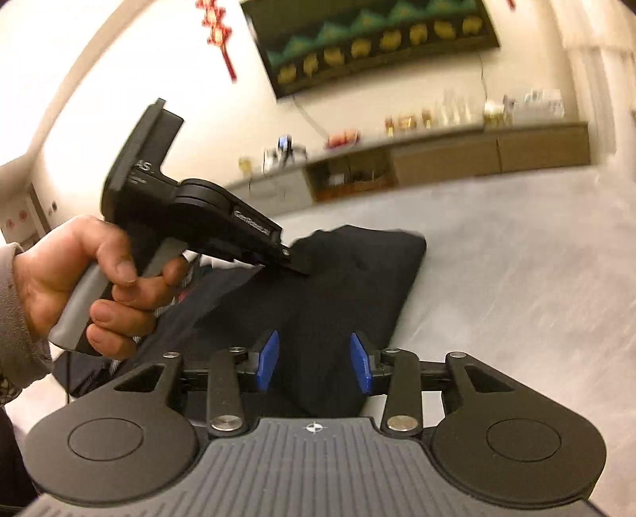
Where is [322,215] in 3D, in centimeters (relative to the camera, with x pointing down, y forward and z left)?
(-10.9, 59.5, -2.4)

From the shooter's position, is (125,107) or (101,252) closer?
(101,252)

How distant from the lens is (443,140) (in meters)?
1.26

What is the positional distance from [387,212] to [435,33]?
1.42 meters

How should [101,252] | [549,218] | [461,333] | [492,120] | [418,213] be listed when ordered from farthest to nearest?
1. [492,120]
2. [418,213]
3. [549,218]
4. [461,333]
5. [101,252]

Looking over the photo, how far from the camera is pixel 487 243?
31.4 cm

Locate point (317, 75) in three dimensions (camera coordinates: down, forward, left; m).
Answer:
(-1.108, 1.452, -0.041)

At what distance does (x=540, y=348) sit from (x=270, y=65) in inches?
73.88

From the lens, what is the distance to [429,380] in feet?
0.27

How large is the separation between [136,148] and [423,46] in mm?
1678

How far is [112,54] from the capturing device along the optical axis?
1.75m

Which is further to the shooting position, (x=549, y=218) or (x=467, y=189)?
(x=467, y=189)

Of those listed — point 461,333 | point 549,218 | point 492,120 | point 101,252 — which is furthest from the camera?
point 492,120

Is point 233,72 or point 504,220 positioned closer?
point 504,220

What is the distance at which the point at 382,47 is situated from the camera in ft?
4.13

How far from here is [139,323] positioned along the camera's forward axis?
6.90 inches

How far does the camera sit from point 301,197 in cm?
165.5

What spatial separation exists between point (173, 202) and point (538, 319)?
0.29 meters

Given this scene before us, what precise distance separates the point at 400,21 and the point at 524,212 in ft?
4.87

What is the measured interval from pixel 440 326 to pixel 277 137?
187.6 cm

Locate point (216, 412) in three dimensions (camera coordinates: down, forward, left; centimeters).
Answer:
(3.2, 6.1, 2.1)

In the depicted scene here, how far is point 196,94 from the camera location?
1813 millimetres

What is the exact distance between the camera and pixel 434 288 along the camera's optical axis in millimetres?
284
